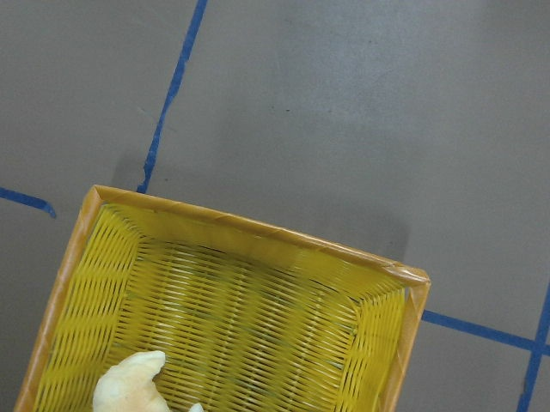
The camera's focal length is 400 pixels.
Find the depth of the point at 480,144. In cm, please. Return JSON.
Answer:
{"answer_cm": 38.3}
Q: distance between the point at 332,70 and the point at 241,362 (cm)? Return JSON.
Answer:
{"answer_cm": 29.4}
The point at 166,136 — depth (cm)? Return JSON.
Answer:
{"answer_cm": 39.6}
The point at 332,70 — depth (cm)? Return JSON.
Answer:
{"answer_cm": 39.5}
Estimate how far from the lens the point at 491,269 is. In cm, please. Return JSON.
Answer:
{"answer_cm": 37.3}
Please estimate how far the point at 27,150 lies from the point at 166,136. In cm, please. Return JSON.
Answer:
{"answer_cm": 14.2}
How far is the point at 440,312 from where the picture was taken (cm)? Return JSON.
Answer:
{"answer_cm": 37.2}
